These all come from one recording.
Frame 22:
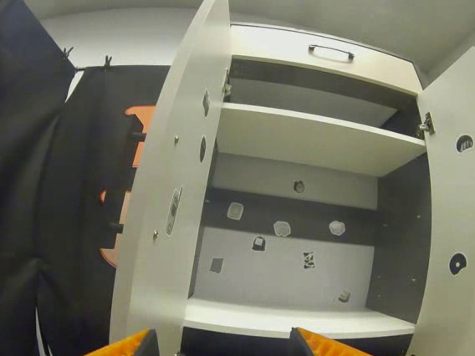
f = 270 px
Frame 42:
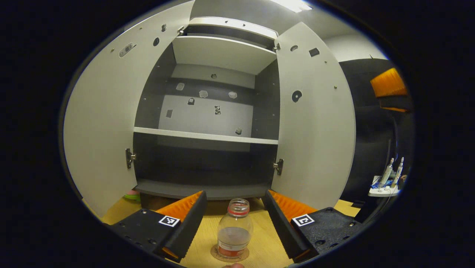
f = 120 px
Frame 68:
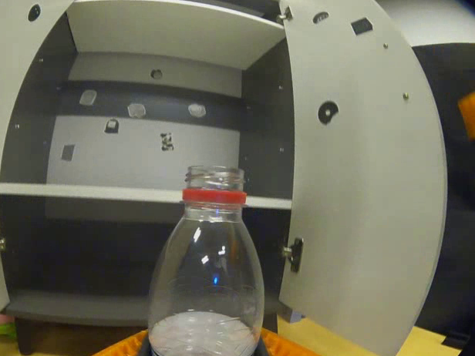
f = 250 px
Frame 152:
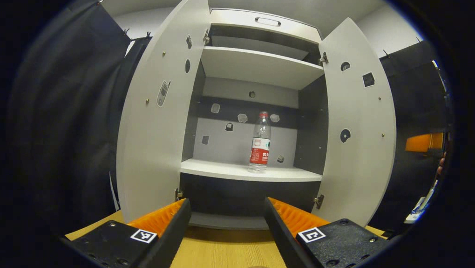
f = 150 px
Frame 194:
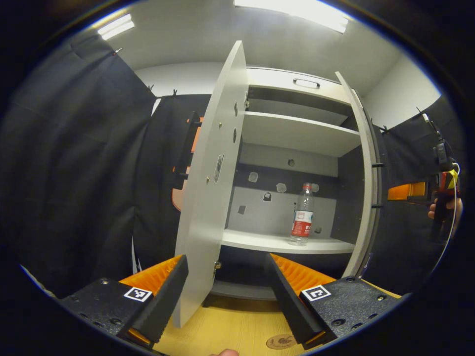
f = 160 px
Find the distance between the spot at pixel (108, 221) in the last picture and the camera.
63.3 centimetres from the camera.
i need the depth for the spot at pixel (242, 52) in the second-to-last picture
Roughly 45.5 centimetres from the viewpoint.
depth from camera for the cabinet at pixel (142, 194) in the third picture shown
I'd say 30.4 centimetres.
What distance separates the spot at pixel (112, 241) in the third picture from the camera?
Approximately 51.5 centimetres.
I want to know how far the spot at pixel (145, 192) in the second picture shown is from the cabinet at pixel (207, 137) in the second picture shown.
I get 28.9 centimetres.
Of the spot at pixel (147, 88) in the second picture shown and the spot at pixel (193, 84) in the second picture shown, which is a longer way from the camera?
The spot at pixel (193, 84) in the second picture shown, it's more distant.
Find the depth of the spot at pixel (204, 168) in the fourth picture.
About 45.7 centimetres.
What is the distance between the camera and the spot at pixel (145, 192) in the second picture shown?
Its depth is about 24.0 centimetres.
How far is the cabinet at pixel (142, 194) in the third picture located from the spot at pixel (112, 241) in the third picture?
I get 30.9 centimetres.
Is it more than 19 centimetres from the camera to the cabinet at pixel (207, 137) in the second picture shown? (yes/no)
Yes
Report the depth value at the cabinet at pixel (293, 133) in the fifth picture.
The camera is 57.4 centimetres from the cabinet at pixel (293, 133) in the fifth picture.
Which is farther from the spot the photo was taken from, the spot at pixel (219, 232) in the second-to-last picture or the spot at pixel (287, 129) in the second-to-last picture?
The spot at pixel (287, 129) in the second-to-last picture, by depth.
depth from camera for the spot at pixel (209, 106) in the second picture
Around 59.0 centimetres.
